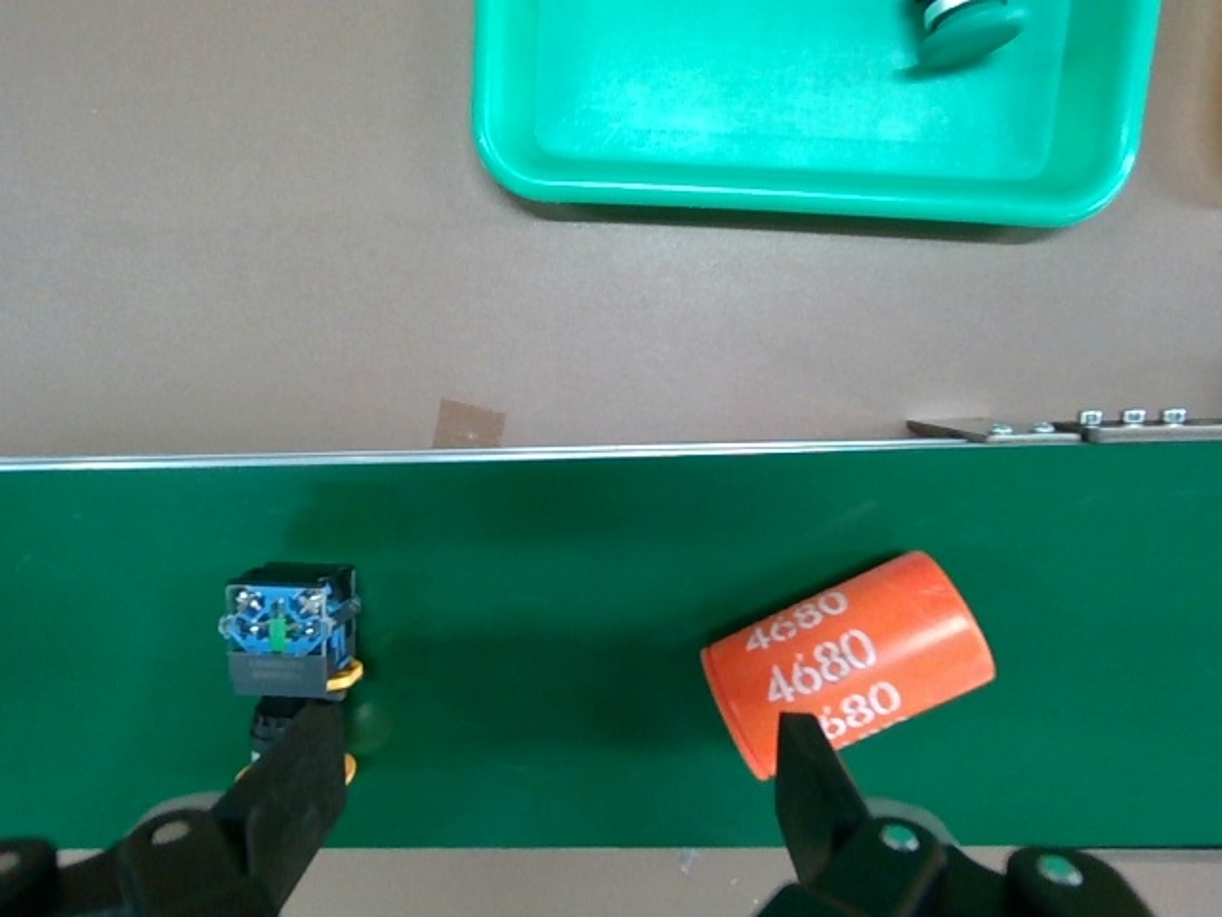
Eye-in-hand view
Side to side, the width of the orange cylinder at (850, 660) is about 0.047 m.
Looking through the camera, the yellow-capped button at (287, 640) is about 0.243 m away.
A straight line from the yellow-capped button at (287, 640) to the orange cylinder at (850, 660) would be 0.182 m long.
